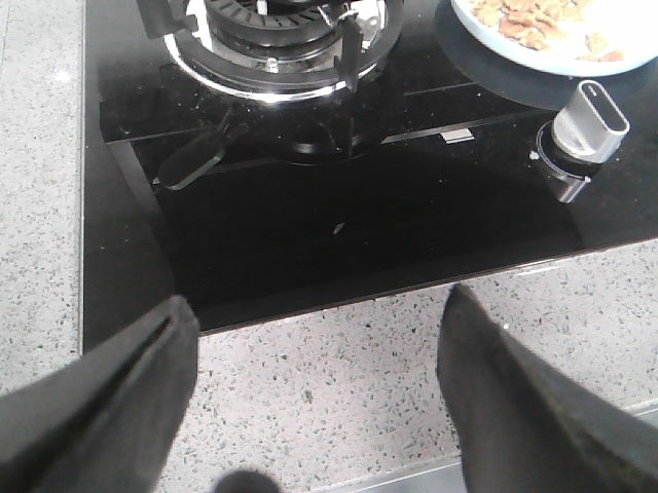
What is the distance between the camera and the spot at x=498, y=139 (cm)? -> Maybe 34.1 centimeters.
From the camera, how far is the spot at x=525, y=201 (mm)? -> The depth is 315 millimeters.
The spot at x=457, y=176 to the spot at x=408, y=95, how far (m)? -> Around 0.076 meters, point to point.
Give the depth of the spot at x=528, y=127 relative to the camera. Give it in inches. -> Roughly 13.6 inches.
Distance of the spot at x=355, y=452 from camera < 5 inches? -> No
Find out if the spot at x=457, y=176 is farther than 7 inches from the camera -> Yes
